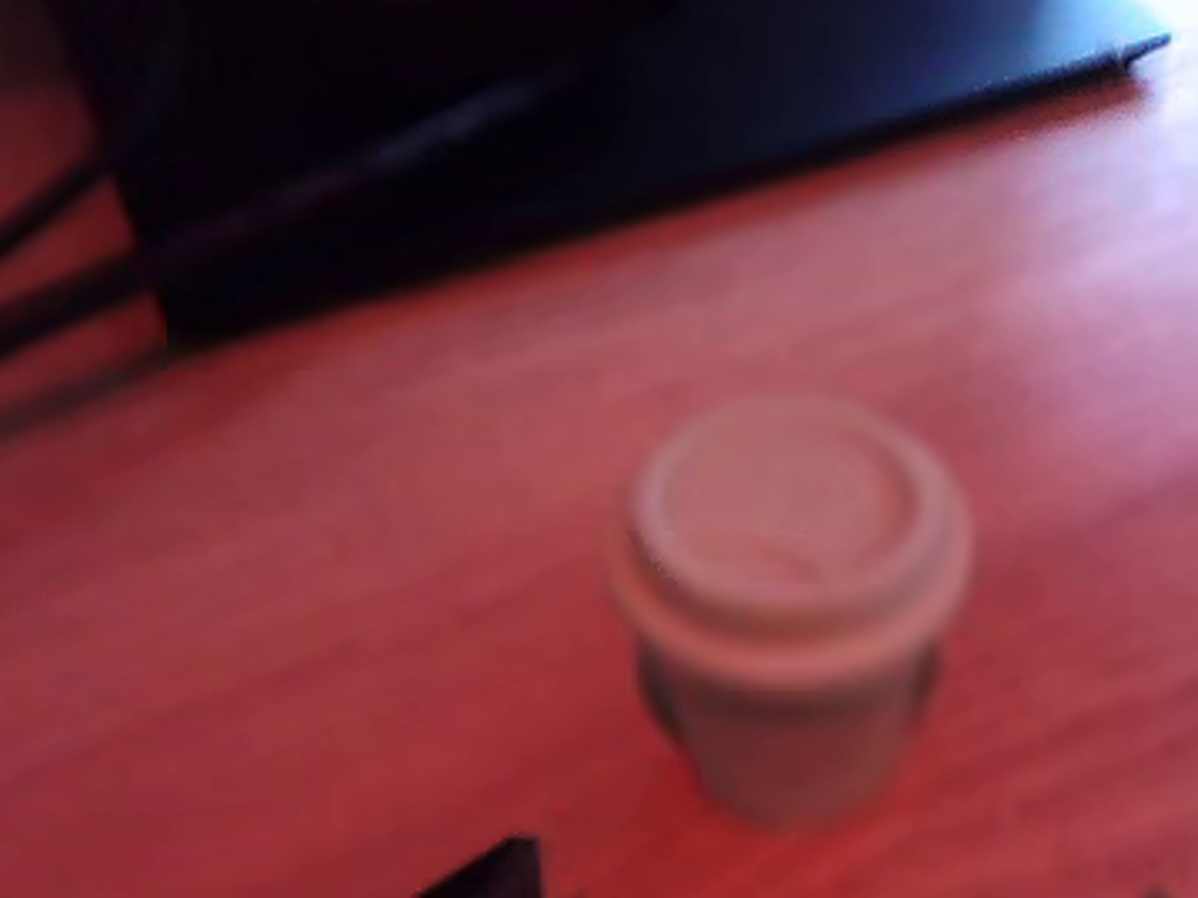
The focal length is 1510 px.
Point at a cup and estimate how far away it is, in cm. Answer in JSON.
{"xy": [789, 562], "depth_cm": 14.6}
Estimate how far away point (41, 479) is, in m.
0.212
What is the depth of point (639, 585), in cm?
14.9
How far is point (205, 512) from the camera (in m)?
0.207
